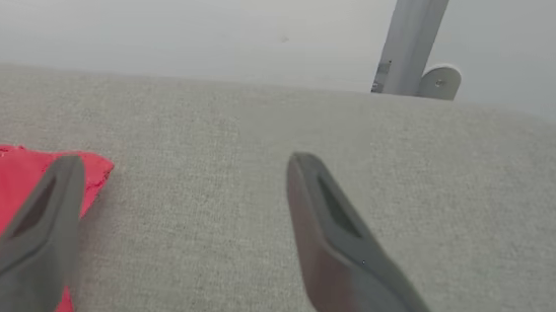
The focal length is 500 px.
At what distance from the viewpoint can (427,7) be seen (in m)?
0.551

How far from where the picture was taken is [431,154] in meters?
0.360

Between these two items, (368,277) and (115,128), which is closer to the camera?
(368,277)

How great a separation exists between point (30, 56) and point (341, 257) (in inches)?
21.28

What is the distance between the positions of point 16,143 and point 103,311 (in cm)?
13.0

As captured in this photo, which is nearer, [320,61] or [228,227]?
[228,227]

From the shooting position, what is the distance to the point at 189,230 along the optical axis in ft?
0.892

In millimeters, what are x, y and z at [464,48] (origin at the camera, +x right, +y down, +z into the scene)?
(205, -122, 598)

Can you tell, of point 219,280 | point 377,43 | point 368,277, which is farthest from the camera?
point 377,43

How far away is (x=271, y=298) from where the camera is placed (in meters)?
0.253

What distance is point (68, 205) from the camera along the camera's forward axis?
0.288 feet

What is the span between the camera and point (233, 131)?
1.116 feet

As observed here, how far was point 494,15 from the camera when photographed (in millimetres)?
572

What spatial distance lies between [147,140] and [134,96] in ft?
0.165

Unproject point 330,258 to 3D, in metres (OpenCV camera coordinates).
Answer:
(0.008, 0.016, 0.086)

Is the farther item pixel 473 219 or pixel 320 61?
pixel 320 61

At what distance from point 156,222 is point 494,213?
0.642ft

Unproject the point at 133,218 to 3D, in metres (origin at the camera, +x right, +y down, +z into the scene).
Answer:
(-0.078, 0.034, 0.269)

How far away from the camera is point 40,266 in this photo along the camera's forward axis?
0.076 metres

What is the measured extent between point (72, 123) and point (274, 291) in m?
0.170

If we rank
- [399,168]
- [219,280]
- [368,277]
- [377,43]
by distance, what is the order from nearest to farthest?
[368,277]
[219,280]
[399,168]
[377,43]

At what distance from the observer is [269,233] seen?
0.281 metres

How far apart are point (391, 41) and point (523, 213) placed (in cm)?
28.2
